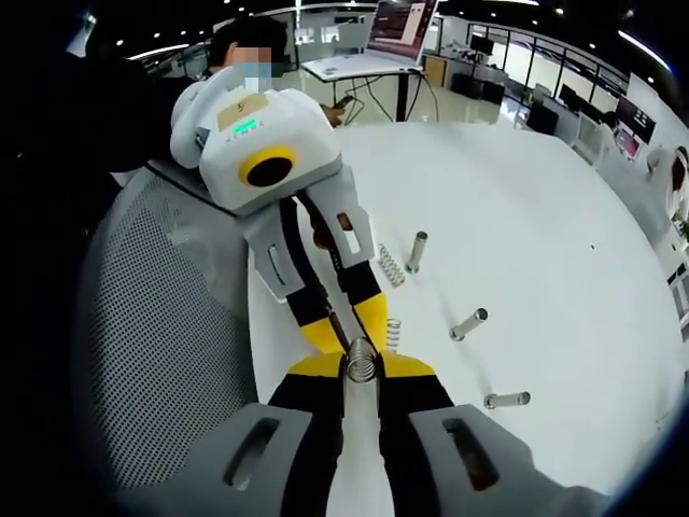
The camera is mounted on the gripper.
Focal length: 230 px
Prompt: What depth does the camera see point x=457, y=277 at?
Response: ~9.7 in

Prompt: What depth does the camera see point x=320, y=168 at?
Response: ~4.5 in

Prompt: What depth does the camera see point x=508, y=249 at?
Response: ~10.5 in

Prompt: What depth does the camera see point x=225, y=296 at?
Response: ~9.2 in

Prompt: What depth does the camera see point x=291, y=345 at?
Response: ~8.2 in

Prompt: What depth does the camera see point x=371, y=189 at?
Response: ~13.5 in

